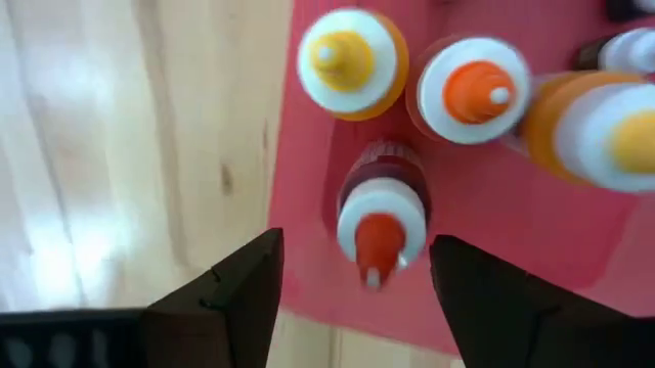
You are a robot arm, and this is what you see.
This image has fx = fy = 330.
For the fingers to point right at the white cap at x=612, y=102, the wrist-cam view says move up.
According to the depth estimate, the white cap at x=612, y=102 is 8.3 centimeters from the camera.
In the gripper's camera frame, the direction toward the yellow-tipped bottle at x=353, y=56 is up.
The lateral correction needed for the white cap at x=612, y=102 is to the right.
